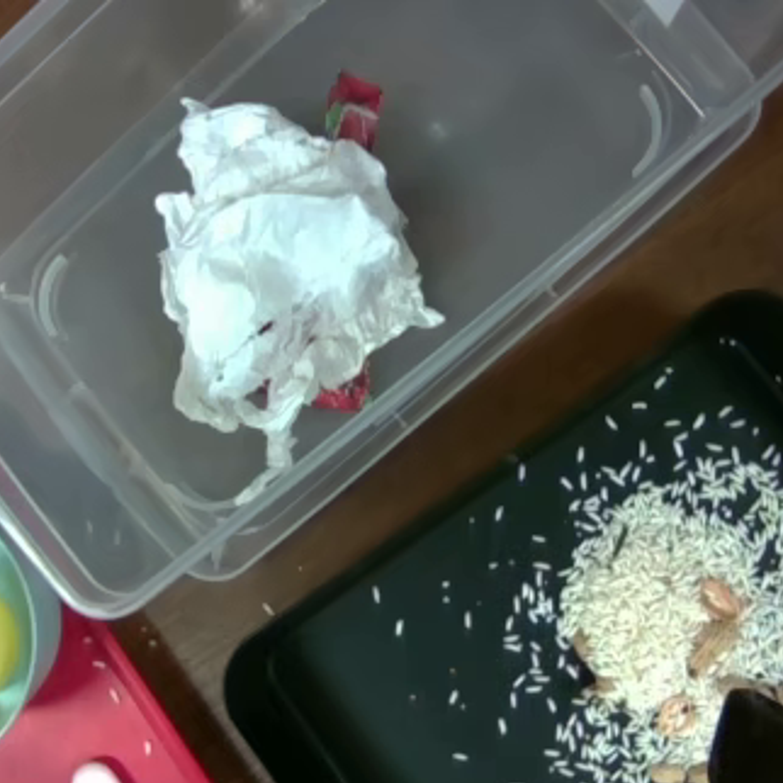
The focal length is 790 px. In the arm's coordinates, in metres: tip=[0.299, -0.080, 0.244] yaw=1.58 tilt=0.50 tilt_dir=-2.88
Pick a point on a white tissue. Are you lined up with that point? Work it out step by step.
White tissue: at (288, 258)
Where the gripper would land: (413, 545)
Error right in the picture ≈ -0.048 m
Error up in the picture ≈ 0.115 m
Picture right, in the arm's axes = (cos(yaw), sin(yaw)) = (cos(1.58), sin(1.58)) = (-0.009, 1.000)
Picture up, in the arm's axes = (-sin(yaw), cos(yaw)) = (-1.000, -0.009)
Move = error right · picture right + error up · picture up = -0.048 · (-0.009, 1.000) + 0.115 · (-1.000, -0.009) = (-0.115, -0.049) m
Goal = tip + move = (0.299, -0.080) + (-0.115, -0.049) = (0.184, -0.129) m
Distance to move = √((-0.115)² + (-0.049)²) = 0.125 m
Lined up (within 0.02 m)? 0.125 ≥ 0.02, so no
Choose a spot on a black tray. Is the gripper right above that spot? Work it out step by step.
Black tray: at (348, 720)
Where the gripper would land: (413, 545)
Error right in the picture ≈ -0.029 m
Error up in the picture ≈ -0.078 m
Picture right, in the arm's axes = (cos(yaw), sin(yaw)) = (cos(1.58), sin(1.58)) = (-0.009, 1.000)
Picture up, in the arm's axes = (-sin(yaw), cos(yaw)) = (-1.000, -0.009)
Move = error right · picture right + error up · picture up = -0.029 · (-0.009, 1.000) + (-0.078) · (-1.000, -0.009) = (0.078, -0.028) m
Goal = tip + move = (0.299, -0.080) + (0.078, -0.028) = (0.377, -0.108) m
Distance to move = √(0.078² + (-0.028)²) = 0.083 m
Lined up (within 0.02 m)? 0.083 ≥ 0.02, so no
